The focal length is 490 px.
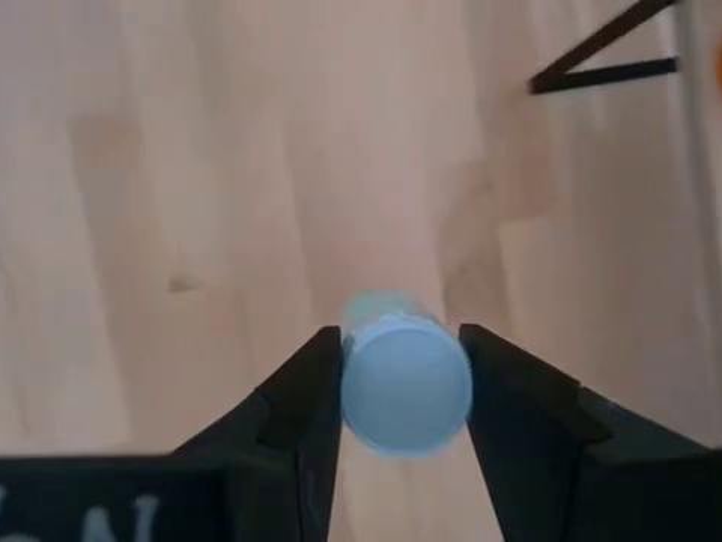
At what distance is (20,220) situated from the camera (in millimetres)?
328

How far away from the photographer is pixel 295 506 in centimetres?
6.1

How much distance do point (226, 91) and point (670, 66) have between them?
0.320 m

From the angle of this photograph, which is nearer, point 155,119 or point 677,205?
point 155,119

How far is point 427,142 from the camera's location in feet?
1.139

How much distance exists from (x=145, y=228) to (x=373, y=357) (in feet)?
0.947

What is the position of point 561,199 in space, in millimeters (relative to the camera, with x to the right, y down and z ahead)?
(146, -52, 357)

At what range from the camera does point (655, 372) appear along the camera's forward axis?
0.368 metres

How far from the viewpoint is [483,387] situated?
89 millimetres

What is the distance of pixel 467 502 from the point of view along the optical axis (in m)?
0.363

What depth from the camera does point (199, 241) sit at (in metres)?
0.338

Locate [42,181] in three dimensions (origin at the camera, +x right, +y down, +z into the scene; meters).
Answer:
(-0.216, -0.061, 0.328)

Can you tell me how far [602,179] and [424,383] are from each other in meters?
0.324

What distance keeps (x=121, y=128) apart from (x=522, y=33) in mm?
288

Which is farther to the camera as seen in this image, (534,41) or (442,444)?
(534,41)

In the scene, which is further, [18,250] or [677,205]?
[677,205]

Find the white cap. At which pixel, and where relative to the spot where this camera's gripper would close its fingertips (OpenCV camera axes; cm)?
[399,325], offset (-0.2, -0.8, -1.6)

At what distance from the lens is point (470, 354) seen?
96 mm
